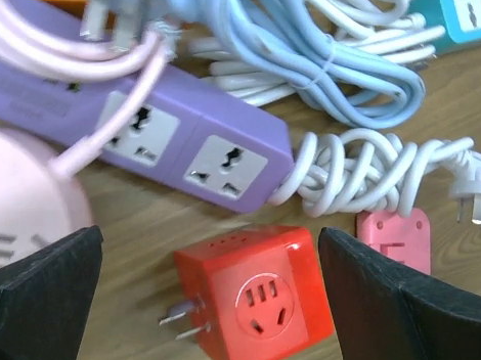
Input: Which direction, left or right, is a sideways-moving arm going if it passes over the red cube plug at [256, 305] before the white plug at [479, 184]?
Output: right
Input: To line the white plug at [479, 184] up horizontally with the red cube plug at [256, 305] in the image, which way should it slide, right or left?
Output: left
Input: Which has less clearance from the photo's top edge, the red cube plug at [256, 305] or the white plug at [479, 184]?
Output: the white plug
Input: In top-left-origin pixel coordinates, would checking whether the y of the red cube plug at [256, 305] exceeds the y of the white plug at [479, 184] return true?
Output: yes
